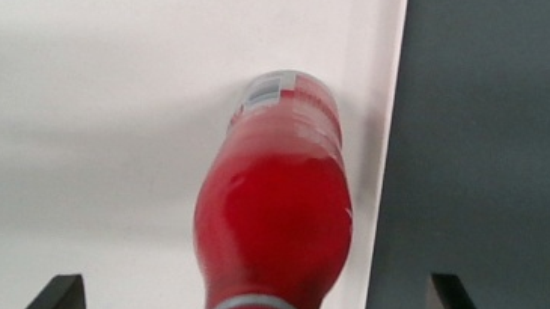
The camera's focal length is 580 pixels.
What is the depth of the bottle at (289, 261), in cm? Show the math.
Real size ≈ 4.1 cm
Edges: (198, 255), (342, 265)
Size in the image = sqrt((342 - 198)^2 + (265 - 255)^2) = 144 px
Distance = focal length * real size / size in the image = 580 * 4.1 / 144 = 16.5 cm
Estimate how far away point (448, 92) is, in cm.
29.4
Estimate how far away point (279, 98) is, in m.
0.248
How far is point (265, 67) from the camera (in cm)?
29.0
